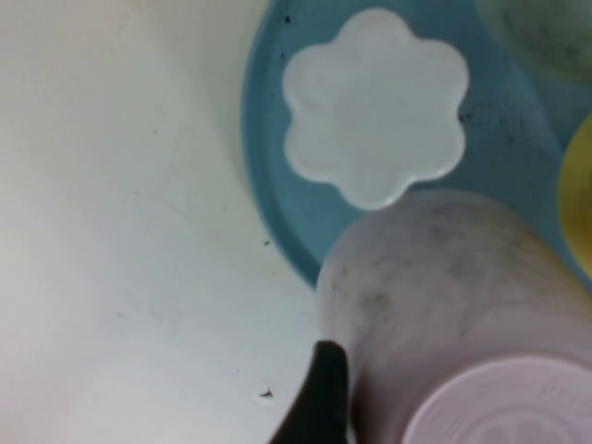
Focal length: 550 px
Compared with the white flower knob at pixel 375,105, is pixel 190,141 farther from the camera? (Y/N)
Answer:
Y
What's the depth of pixel 127,191 in this frame, in millimetres? Leave out the unit.
Answer:
250
When you look at this picture and think about how far things are from the camera, which would you say is nearer, pixel 562,226 or pixel 170,187?
Answer:
pixel 562,226
Distance between pixel 190,141 and the white flower knob at pixel 375,105 please
I need it in millimetres. Leave out the unit.
Answer:
159
Checking: how far is pixel 146,333 from my camera right now, in millimetres? Leave out the unit.
Answer:
266
Range to pixel 147,168, in millimetres? Leave out the unit.
Answer:
247
